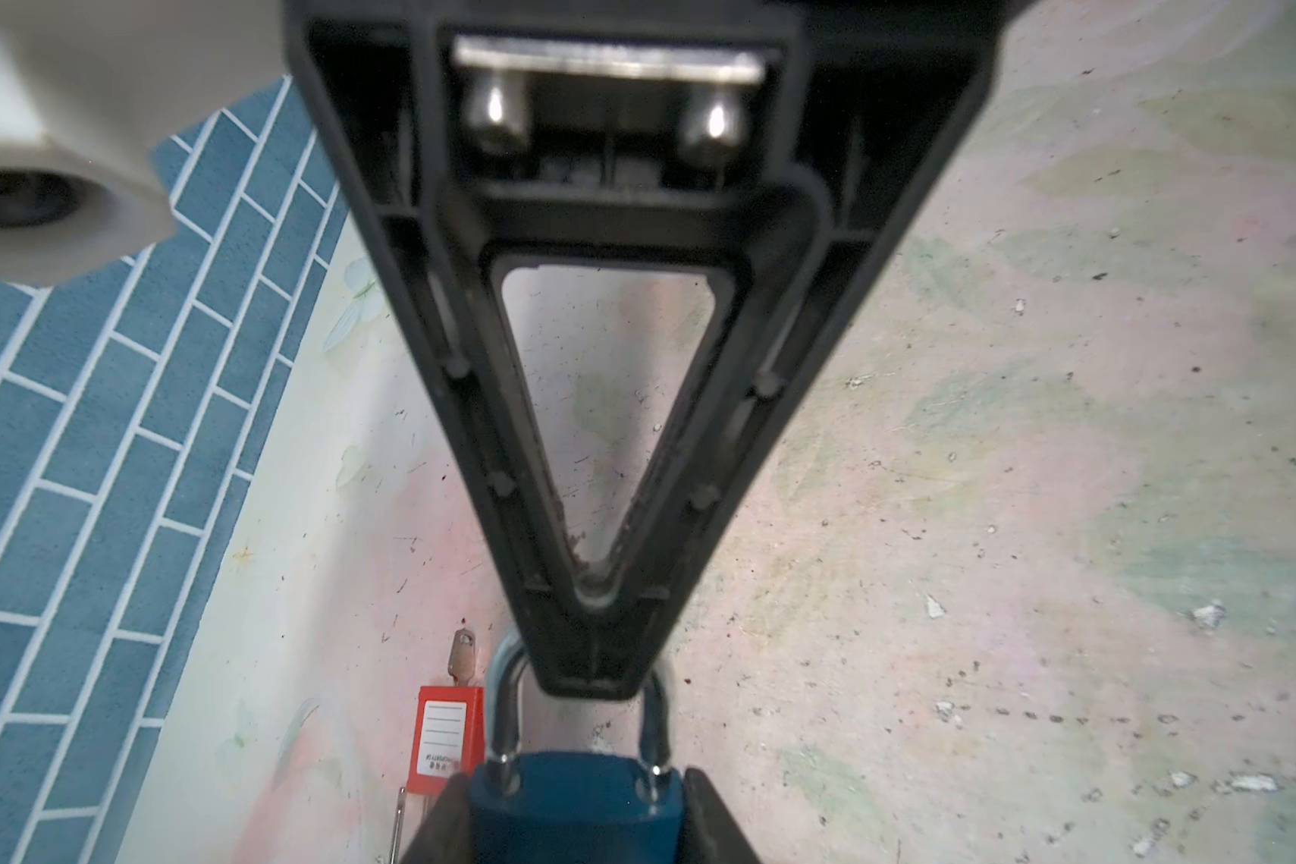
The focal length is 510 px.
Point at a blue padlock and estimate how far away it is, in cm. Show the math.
Location: (575, 817)
Opposite edges: (474, 773), (677, 773)
Size in the image = 677 - 474 = 203 px
Actual size ≈ 3.5 cm
Distance from the camera = focal length * actual size / size in the image = 510 * 3.5 / 203 = 8.8 cm
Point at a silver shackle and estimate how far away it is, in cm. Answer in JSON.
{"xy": [509, 661], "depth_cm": 8.9}
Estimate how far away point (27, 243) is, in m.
0.081
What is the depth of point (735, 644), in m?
0.206
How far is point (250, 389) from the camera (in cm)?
51.7
